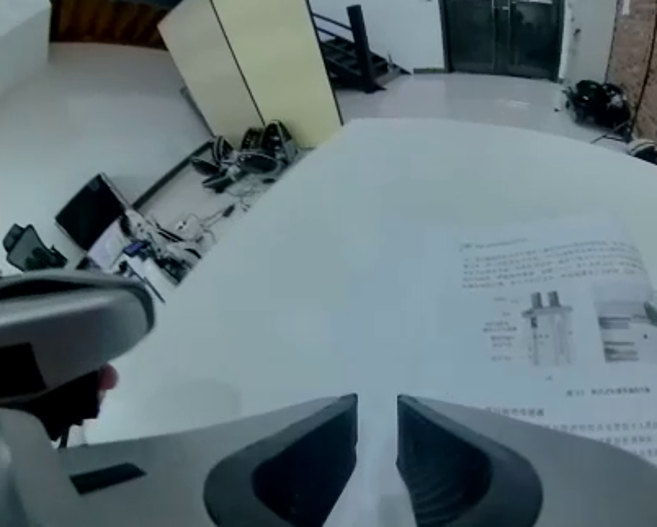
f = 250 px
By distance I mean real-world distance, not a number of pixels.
Point (451, 154) and point (541, 94): distance?
3.87 m

Quick sanity check: point (464, 344) more than 0.1 m out from the camera?
yes

farther from camera: point (357, 79) or point (314, 77)?
point (357, 79)

Distance from camera: which is greater, point (422, 234) or point (451, 154)?
point (451, 154)

What depth does the camera see point (541, 94) at?
2.16 m

Can you measure point (357, 79) to point (314, 77)?
2.15 m

What's the z-distance of point (478, 89) from the camera?
2.62 m

Measure point (422, 234) to point (478, 89), straight line.
3.92 m

